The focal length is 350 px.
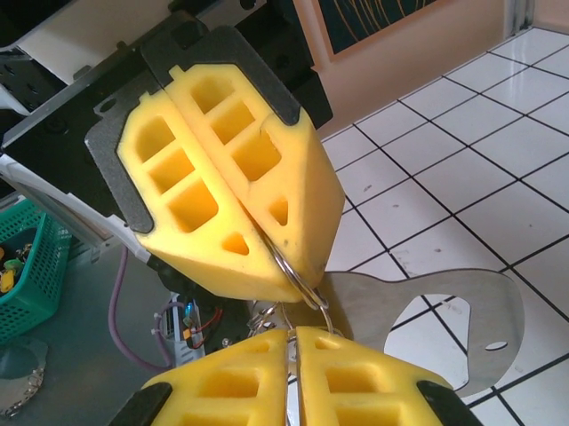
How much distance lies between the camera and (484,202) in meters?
0.465

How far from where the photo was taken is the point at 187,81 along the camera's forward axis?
9.2 cm

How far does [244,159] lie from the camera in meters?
0.085

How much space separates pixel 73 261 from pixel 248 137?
2.657 feet

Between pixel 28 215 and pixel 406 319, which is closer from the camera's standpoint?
pixel 406 319

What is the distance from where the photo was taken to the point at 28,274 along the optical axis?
582mm

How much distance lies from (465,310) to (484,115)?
35.5 centimetres

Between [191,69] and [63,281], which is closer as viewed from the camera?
[191,69]

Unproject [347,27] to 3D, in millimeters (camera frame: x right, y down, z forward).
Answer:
(119, -360, 660)

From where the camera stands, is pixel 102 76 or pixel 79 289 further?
pixel 79 289

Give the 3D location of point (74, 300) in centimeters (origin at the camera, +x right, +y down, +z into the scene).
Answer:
(-39.7, 15.8, 65.8)

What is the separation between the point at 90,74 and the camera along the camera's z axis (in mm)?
105

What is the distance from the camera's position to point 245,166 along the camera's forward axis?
0.281ft

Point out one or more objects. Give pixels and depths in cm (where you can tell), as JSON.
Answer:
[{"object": "green basket", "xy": [31, 266], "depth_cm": 59.9}, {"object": "flat silvery key", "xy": [369, 306]}]

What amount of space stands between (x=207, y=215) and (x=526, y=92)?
0.672 m

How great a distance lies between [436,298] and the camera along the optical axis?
0.405m

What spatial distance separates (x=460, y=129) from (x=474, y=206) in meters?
0.173

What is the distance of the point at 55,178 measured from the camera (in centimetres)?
11.7
